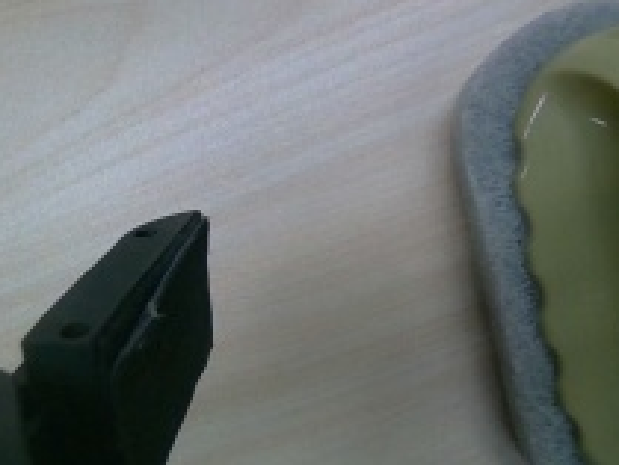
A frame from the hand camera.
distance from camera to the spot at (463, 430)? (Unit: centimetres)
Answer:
17.6
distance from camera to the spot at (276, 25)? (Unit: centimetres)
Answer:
17.2
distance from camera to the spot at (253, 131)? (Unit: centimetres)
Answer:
17.3
